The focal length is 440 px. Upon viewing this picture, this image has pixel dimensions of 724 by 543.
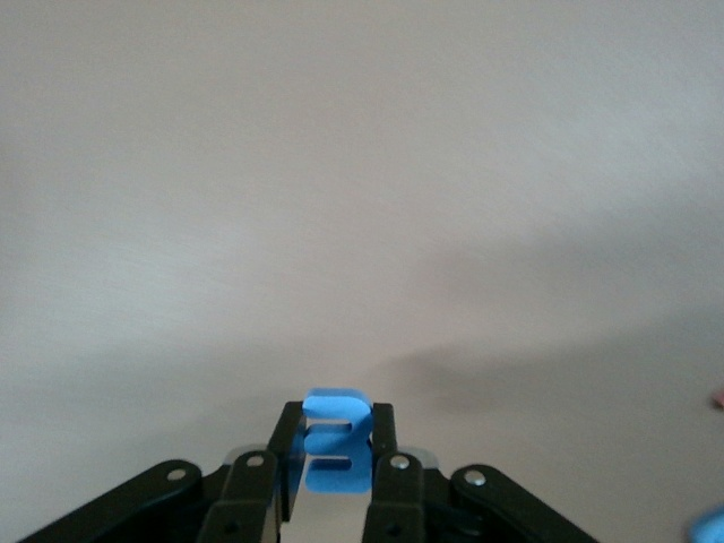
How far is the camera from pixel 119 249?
0.233 meters

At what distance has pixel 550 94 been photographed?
217 millimetres

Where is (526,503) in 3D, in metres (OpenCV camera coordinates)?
(0.037, 0.052, 0.100)

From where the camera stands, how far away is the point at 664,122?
0.214 meters

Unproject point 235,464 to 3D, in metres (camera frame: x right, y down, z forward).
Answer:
(-0.035, 0.050, 0.116)

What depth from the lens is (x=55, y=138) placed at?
23.3 cm

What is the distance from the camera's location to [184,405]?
0.234 meters

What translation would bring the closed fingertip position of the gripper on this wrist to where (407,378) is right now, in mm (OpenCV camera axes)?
(32, -9, 62)

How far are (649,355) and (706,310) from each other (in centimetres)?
3.5

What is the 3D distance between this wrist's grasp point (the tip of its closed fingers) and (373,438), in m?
0.034

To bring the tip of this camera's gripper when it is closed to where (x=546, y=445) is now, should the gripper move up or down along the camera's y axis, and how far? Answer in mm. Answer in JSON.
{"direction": "down", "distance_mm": 25}

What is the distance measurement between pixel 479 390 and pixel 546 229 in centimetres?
8.9

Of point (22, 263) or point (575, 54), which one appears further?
point (22, 263)

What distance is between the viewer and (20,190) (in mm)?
236

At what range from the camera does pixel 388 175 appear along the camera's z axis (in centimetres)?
22.3

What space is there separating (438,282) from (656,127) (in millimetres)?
132

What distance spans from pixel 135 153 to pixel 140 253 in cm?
5.3

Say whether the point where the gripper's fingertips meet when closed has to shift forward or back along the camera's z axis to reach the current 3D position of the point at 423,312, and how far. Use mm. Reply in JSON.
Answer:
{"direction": "forward", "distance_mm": 61}

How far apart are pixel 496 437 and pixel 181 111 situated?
236 mm

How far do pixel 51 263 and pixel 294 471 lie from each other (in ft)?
0.629

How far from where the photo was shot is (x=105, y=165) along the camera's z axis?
232 millimetres

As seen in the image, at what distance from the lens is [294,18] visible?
0.223m

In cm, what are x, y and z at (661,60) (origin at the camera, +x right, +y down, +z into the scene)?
(14.5, -10.6, 21.3)
